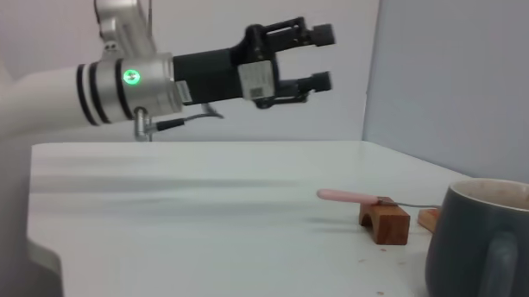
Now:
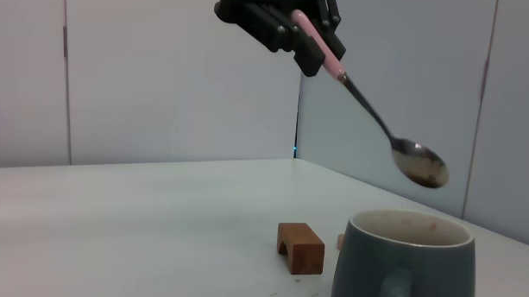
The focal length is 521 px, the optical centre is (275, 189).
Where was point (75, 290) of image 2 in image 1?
[180, 249]
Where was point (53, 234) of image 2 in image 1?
[150, 202]
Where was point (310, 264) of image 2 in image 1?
[395, 235]
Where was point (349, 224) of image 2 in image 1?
[451, 190]
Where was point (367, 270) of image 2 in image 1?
[469, 234]
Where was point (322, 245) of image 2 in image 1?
[407, 217]
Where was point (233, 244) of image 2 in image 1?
[316, 216]
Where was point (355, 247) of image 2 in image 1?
[456, 212]
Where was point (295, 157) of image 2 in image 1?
[363, 140]
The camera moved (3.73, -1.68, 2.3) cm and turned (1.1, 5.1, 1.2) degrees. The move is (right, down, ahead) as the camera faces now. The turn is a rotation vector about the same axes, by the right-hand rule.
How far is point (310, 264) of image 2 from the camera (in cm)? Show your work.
Match in image 1: (395, 235)
Lens distortion: small
Corrected for the turn = (395, 235) rotated by (-1.1, -5.1, -1.2) degrees = (348, 242)
Shift in x = 348 - 310 = 38 px
Pixels from centre = 348 - 275 = 73 px
Depth = (focal length · move right - pixels from centre · move ahead) / shift = (521 · 3.73 - 73 · 2.3) / 38 = (1943.33 - 167.9) / 38 = 1775.43 / 38 = 46.7 cm
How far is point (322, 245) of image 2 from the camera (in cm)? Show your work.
Match in image 1: (407, 217)
Lens distortion: small
Corrected for the turn = (407, 217) rotated by (-1.1, -5.1, -1.2) degrees = (359, 224)
Shift in x = 359 - 322 = 37 px
Pixels from centre = 359 - 275 = 84 px
Depth = (focal length · move right - pixels from centre · move ahead) / shift = (521 · 3.73 - 84 · 2.3) / 37 = (1943.33 - 193.2) / 37 = 1750.13 / 37 = 47.3 cm
